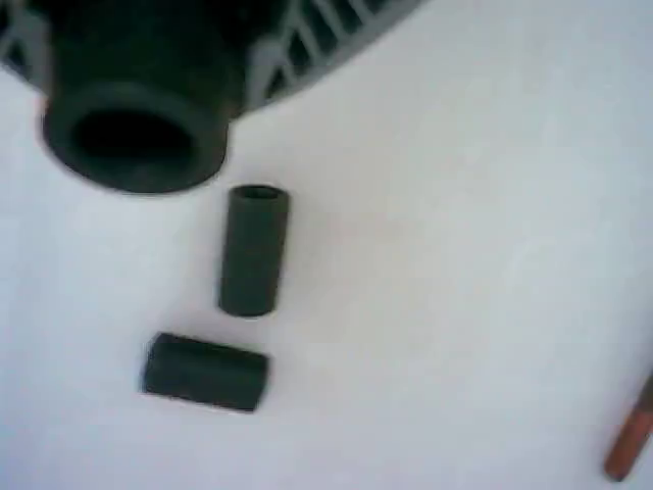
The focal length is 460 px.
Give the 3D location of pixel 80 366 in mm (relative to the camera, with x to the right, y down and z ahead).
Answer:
(-168, 79, 300)

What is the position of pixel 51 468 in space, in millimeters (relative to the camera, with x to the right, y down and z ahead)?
(-174, 135, 278)

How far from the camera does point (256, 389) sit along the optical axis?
266 millimetres

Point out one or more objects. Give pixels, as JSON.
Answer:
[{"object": "held sleeve", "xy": [133, 133]}]

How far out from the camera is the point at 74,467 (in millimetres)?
277

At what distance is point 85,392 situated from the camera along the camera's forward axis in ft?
0.963

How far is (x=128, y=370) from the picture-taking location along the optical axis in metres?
0.296

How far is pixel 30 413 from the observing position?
29.3cm

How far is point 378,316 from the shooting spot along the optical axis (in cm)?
29.0

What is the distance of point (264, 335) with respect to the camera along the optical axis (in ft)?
0.964

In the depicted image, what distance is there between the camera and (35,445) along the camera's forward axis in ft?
0.935
